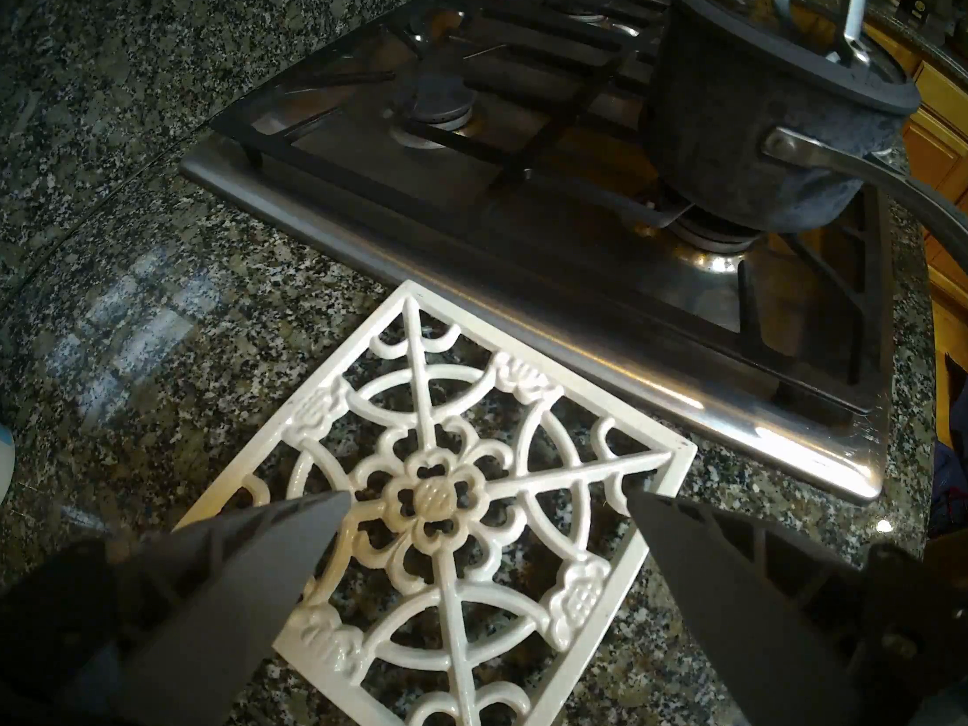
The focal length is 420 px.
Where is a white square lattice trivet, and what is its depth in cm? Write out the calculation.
Position in the image: (436, 496)
Opposite edges: (320, 690), (548, 358)
Size in pixels = √((548 − 320)² + (690 − 358)²) = 403 px
Actual size ≈ 17.0 cm
Depth = focal length × actual size ÷ size in pixels = 420 × 17.0 ÷ 403 = 17.7 cm
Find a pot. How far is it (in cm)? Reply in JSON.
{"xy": [771, 109], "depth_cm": 17.0}
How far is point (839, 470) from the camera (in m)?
0.198
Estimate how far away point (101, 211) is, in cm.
28.9
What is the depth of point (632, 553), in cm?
17.0
